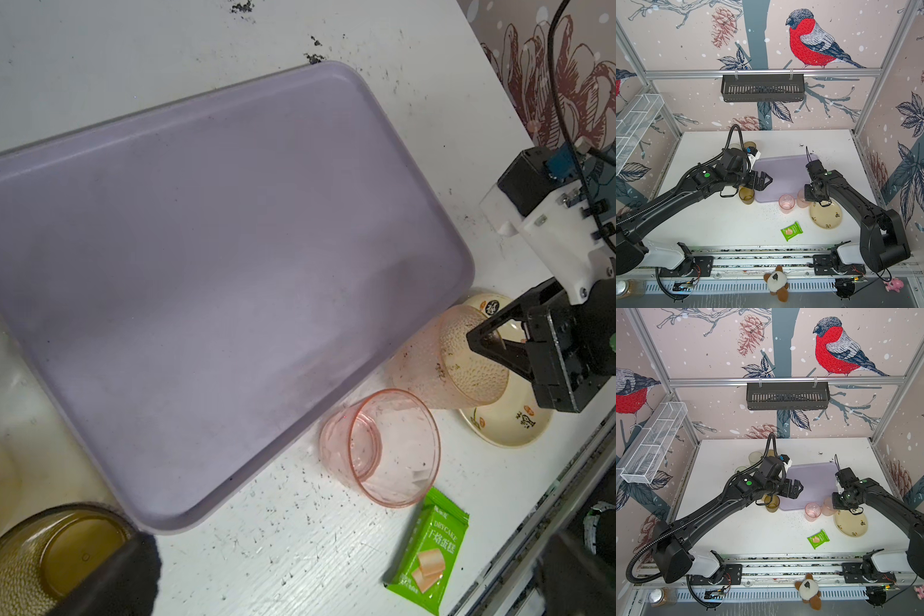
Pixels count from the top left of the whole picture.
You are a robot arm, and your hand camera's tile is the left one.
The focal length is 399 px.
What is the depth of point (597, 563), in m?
0.08
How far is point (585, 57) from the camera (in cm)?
52.5
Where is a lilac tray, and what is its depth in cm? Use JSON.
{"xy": [202, 286], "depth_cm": 31.8}
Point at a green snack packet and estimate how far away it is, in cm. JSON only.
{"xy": [429, 559], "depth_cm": 33.0}
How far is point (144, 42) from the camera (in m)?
0.35
